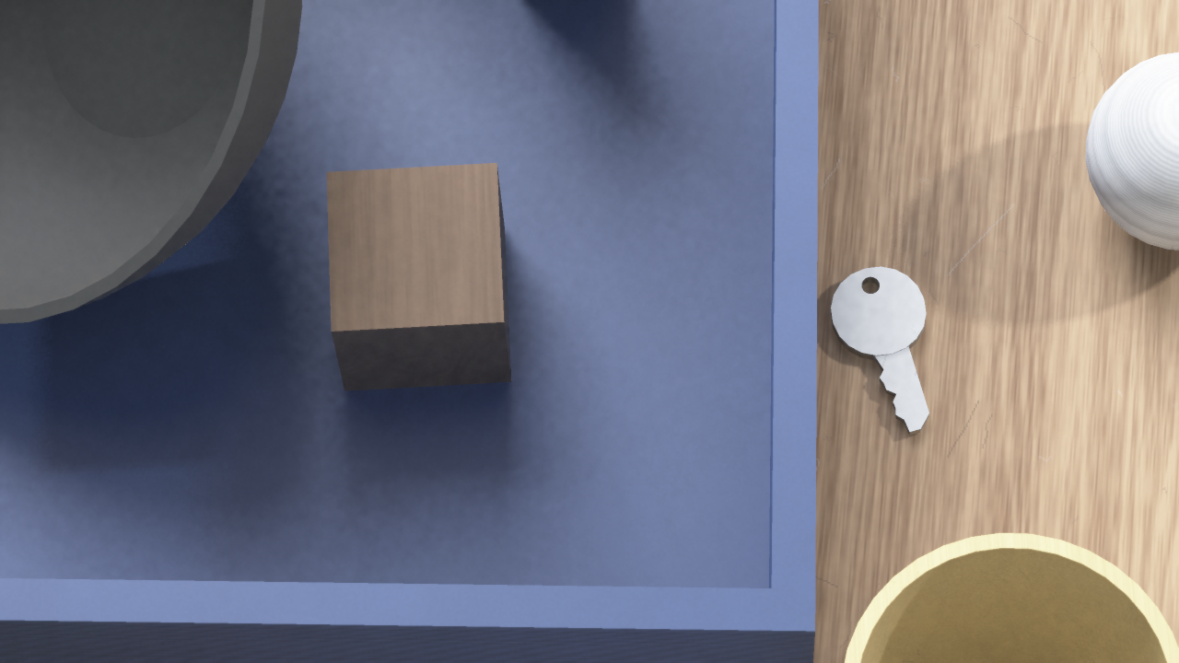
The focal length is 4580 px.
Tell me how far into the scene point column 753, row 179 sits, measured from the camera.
40in

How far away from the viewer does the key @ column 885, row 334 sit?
39in

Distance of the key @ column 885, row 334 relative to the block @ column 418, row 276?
4in

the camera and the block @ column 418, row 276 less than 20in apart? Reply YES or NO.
NO

